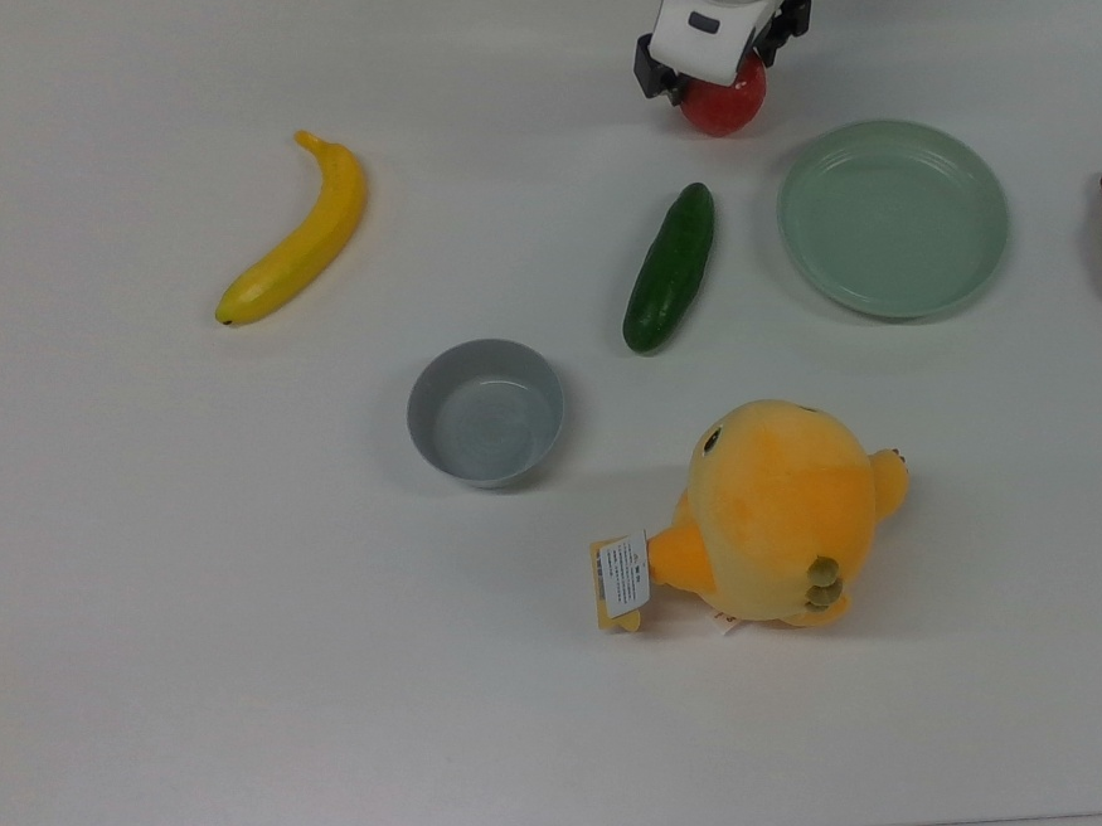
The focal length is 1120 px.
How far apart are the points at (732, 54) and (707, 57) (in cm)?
1.8
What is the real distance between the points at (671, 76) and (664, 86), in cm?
1.5
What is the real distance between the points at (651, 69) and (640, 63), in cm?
2.9
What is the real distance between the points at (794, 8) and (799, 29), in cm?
3.9
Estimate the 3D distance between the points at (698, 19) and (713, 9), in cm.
1.2
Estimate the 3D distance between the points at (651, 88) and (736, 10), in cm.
16.0
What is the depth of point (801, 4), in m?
0.895
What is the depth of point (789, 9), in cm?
90.7
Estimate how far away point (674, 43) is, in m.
0.782
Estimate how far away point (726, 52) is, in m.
0.781
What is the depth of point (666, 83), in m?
0.937
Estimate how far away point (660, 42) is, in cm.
78.3
